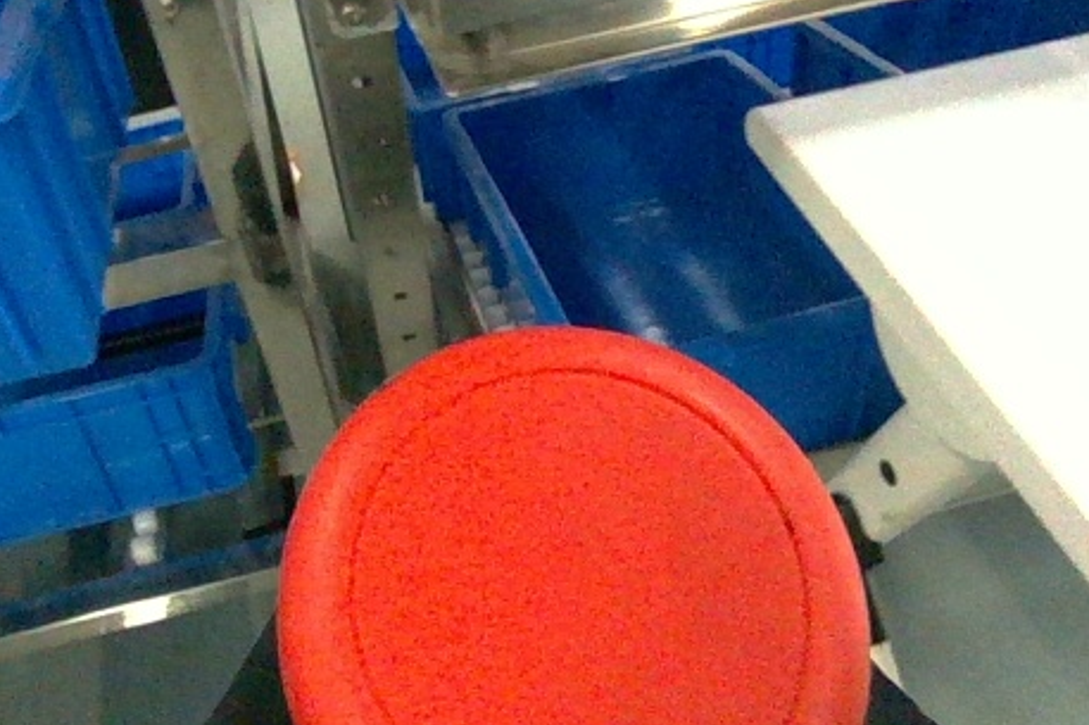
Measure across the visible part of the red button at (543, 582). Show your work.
True size ≈ 3.9 cm
Edge pixels: (281, 582), (861, 582)
Size in pixels = 861 - 281 = 580 px
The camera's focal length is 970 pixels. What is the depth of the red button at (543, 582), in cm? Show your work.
Distance = focal length × true size / size in pixels = 970 × 3.9 / 580 = 6.5 cm
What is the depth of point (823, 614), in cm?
6.1
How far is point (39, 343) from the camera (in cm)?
48.7
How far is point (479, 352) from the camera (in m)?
0.069
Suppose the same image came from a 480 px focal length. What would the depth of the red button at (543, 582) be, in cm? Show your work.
Distance = focal length × true size / size in pixels = 480 × 3.9 / 580 = 3.2 cm
